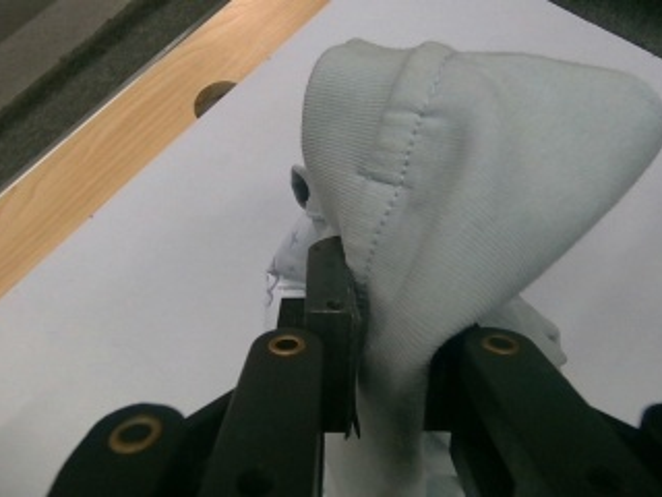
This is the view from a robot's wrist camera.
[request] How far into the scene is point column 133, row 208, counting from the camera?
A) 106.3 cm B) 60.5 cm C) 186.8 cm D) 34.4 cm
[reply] D
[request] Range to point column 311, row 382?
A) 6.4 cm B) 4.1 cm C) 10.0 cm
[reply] A
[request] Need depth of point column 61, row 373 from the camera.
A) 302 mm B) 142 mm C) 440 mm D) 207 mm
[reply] A
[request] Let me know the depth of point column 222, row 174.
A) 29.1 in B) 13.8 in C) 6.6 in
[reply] B
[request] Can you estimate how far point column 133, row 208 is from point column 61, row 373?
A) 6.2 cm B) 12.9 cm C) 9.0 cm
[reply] B
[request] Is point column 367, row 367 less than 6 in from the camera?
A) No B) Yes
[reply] B
